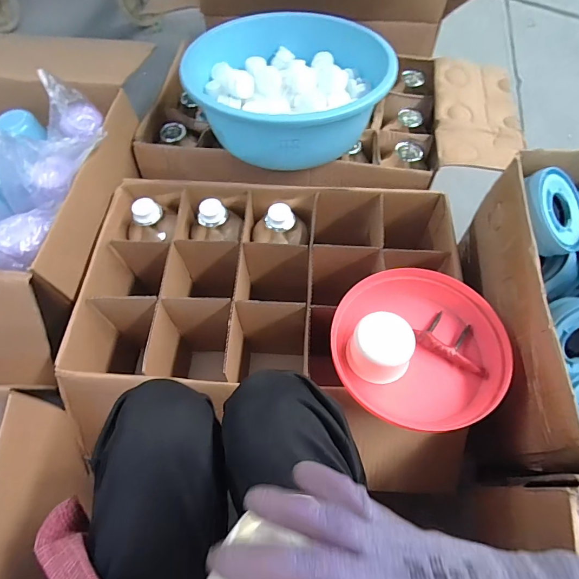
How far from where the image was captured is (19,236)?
22.97 inches

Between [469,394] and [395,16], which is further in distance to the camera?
[395,16]

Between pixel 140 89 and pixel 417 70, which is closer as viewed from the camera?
pixel 417 70

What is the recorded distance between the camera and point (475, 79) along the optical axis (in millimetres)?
832

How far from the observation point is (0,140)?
601 mm

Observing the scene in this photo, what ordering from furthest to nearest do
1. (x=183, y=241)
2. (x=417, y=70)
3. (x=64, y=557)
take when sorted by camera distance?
(x=417, y=70)
(x=183, y=241)
(x=64, y=557)

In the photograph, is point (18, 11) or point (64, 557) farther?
point (18, 11)

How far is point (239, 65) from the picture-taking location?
2.522 ft

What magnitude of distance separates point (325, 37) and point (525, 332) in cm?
66.5

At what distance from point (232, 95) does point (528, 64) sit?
114.6cm

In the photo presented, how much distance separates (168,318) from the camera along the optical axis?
62.5 cm

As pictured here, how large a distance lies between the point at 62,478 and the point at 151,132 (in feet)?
2.095

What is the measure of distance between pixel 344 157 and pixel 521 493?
613 mm

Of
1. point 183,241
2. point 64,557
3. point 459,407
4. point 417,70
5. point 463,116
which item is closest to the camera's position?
point 64,557

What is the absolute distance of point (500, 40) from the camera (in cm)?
131.0

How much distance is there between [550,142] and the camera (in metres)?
1.111

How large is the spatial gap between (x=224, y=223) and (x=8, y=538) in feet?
1.727

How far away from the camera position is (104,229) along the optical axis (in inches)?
26.15

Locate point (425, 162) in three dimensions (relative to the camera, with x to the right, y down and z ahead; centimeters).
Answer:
(27.9, -26.0, 79.5)

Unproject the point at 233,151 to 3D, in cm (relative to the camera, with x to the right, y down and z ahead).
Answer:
(-10.3, -25.2, 70.9)

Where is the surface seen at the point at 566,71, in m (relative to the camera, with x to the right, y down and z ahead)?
(0.886, -0.695, 1.246)

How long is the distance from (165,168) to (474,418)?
27.14 inches

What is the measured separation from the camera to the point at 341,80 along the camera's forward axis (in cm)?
70.6
